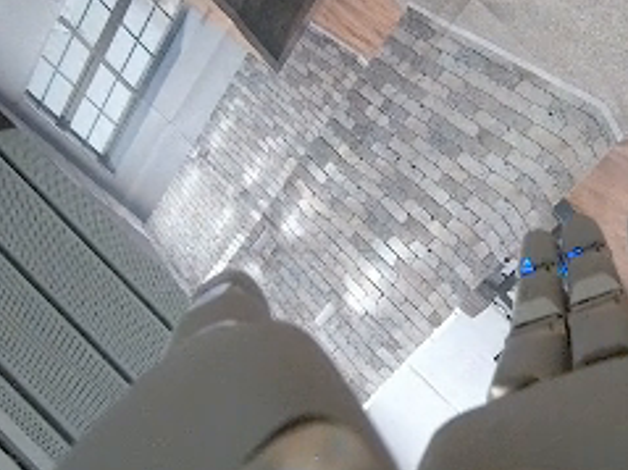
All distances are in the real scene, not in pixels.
Going straight from point (24, 358) to point (85, 418) covers 18.9 centimeters.
The direct distance between point (408, 410) and point (395, 85) works out to 42.8 centimeters.
Point (379, 208) and point (426, 382) are 23.9 centimeters apart.
The camera sees point (85, 11) at a depth of 89.3 centimeters.
Between point (85, 418) and point (426, 382), the one closer to the camera is point (426, 382).
